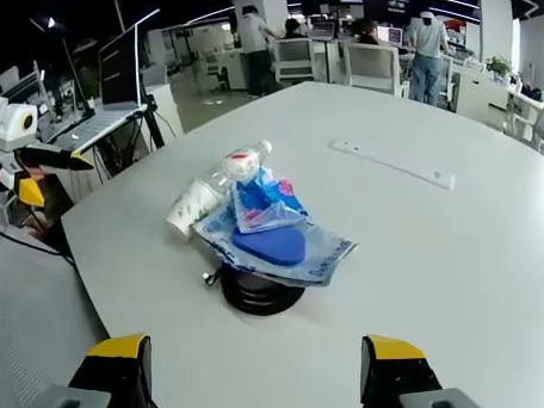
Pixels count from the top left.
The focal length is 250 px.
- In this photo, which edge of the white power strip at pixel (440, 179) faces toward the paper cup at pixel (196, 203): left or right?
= left
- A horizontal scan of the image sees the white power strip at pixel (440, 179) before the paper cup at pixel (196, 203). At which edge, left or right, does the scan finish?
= left
